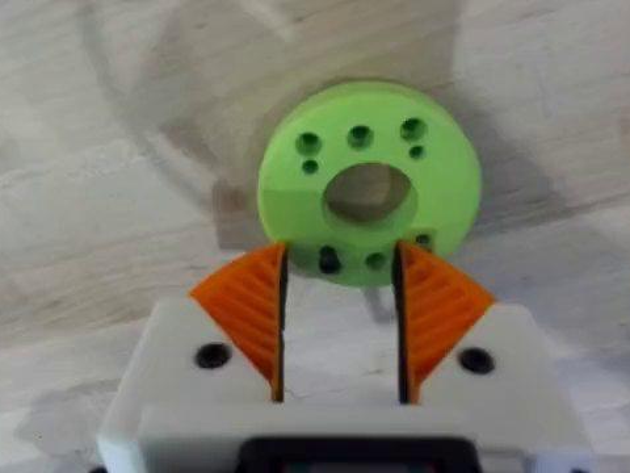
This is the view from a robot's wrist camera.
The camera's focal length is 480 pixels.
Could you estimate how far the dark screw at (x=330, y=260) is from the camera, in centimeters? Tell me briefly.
Looks like 21 cm.

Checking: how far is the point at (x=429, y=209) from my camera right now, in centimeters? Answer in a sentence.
It's roughly 20 cm from the lens.

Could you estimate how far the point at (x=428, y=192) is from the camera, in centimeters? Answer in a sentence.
The point at (x=428, y=192) sits about 19 cm away.

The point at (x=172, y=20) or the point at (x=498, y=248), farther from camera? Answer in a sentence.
That would be the point at (x=498, y=248).

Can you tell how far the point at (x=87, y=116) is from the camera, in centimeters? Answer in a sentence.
That's 19 cm.

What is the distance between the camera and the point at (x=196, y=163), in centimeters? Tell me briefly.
Depth: 20 cm.

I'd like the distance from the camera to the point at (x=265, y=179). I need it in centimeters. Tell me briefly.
About 18 cm.

